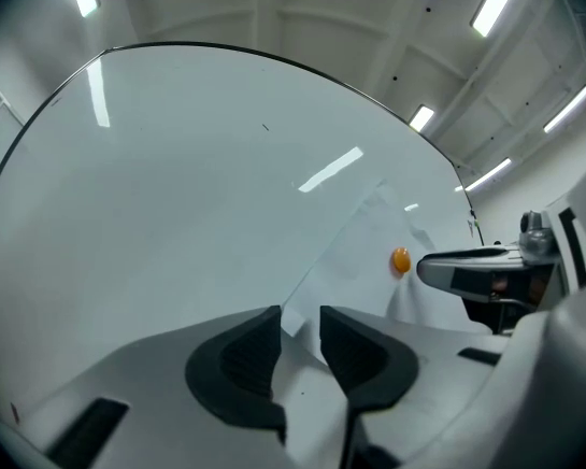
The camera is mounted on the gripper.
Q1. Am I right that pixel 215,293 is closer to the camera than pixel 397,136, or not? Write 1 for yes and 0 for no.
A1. 1

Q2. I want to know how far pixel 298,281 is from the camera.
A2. 12.1 centimeters.

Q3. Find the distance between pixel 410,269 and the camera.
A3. 16.9 centimeters.

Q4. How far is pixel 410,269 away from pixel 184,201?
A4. 24.1 centimeters.

